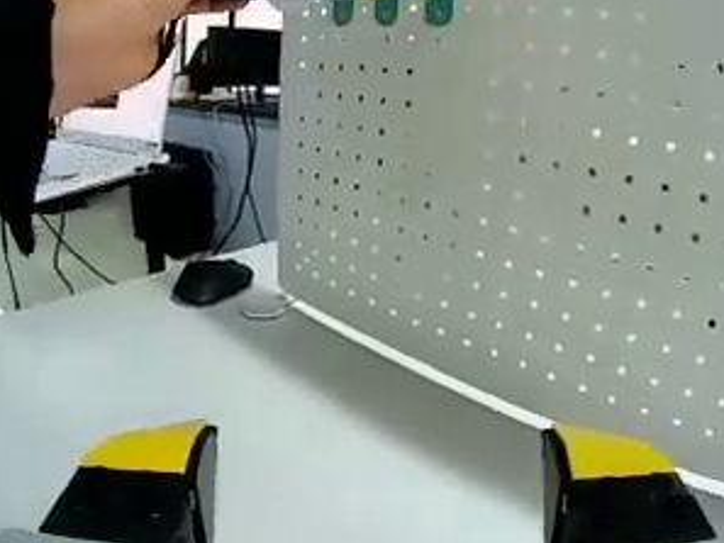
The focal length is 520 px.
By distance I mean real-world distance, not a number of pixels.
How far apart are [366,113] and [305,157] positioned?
92mm

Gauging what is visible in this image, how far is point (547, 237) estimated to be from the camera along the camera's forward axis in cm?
33.7

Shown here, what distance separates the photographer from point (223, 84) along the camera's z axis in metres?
2.705

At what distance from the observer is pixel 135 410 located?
37.7 centimetres

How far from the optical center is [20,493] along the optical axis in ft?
0.887

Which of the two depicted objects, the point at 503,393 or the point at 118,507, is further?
the point at 503,393

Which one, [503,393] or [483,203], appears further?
[503,393]

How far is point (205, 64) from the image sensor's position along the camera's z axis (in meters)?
2.702

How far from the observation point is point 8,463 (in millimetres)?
290

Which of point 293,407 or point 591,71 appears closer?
point 591,71

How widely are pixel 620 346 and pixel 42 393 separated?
0.451 meters

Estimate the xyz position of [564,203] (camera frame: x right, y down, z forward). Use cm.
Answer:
(13.4, -4.2, 32.2)

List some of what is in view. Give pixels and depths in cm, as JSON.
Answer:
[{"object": "white table", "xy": [388, 493], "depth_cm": 32.2}, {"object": "upright pegboard", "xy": [705, 200], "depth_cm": 25.6}, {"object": "dark mouse", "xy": [208, 281], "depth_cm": 57.1}]

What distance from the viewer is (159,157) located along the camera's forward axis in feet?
2.263

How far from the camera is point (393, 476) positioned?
1.107ft

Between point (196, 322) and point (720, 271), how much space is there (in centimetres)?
46.9

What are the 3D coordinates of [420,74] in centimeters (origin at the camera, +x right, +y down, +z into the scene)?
(4.5, -14.9, 36.9)

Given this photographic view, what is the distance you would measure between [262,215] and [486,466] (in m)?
2.320
